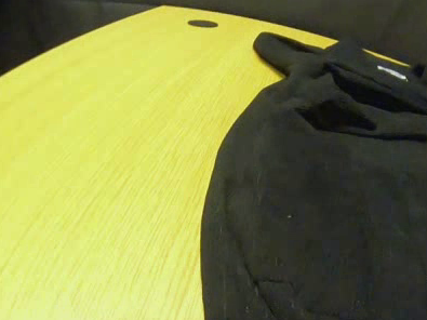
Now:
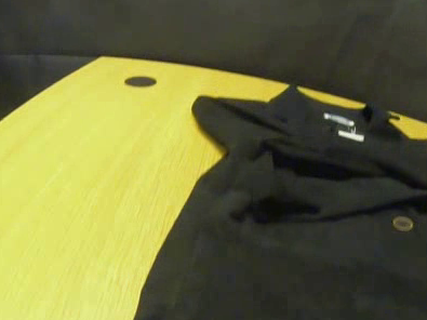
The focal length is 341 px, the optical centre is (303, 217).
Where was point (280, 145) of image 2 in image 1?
[340, 69]
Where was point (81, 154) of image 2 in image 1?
[145, 66]
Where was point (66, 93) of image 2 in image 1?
[129, 27]
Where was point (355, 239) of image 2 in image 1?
[408, 156]
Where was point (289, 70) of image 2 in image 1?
[344, 30]
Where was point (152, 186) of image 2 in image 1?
[214, 93]
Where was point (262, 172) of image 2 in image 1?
[323, 85]
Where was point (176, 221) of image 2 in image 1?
[236, 117]
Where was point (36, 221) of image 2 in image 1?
[94, 109]
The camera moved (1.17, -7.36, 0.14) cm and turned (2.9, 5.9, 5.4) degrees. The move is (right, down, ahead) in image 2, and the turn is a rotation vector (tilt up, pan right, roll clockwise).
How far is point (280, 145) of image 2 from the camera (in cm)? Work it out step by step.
Match in image 1: (340, 69)
Lens distortion: too large to triangulate
Estimated depth ≈ 32.1 cm
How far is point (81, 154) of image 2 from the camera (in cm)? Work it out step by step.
Match in image 1: (145, 66)
Lens distortion: too large to triangulate
Estimated depth ≈ 28.5 cm
